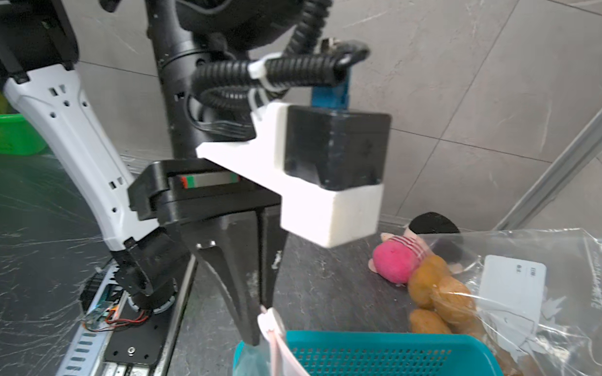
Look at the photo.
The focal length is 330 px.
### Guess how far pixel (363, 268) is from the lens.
It's 24.6 in away.

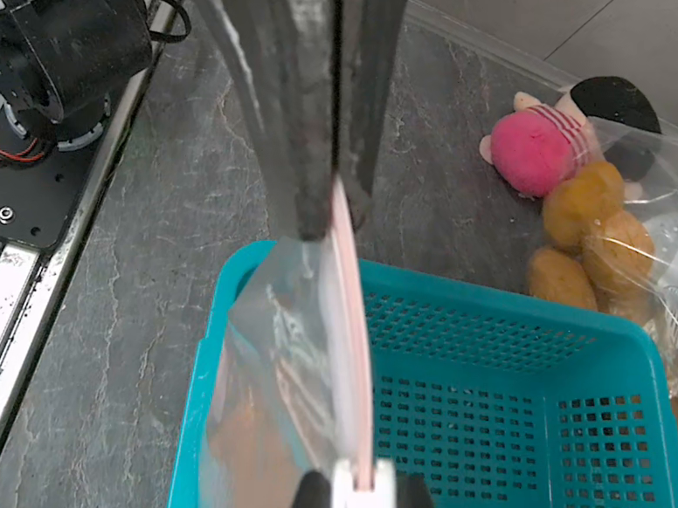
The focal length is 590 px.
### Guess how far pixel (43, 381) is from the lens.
It's 15.9 in away.

